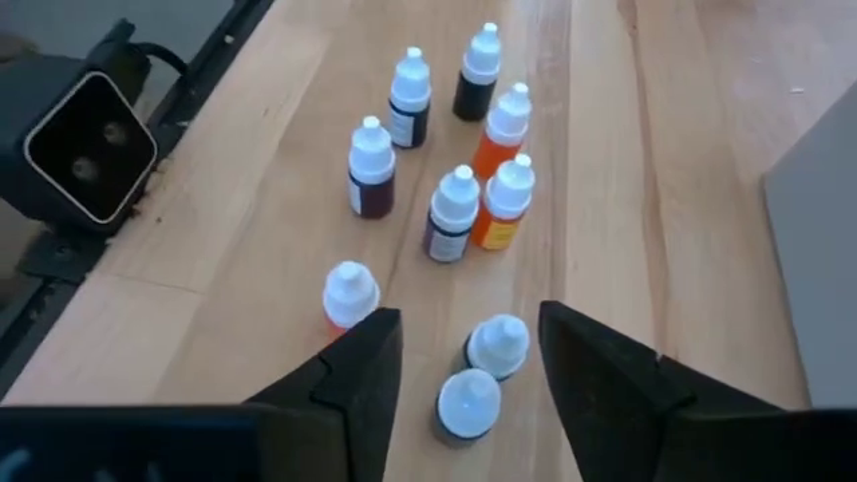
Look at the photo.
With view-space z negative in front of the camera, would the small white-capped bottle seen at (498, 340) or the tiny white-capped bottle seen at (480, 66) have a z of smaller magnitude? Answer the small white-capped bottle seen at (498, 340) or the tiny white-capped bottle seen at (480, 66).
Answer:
The small white-capped bottle
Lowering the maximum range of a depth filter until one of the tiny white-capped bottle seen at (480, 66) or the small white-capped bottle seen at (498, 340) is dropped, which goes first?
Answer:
The tiny white-capped bottle
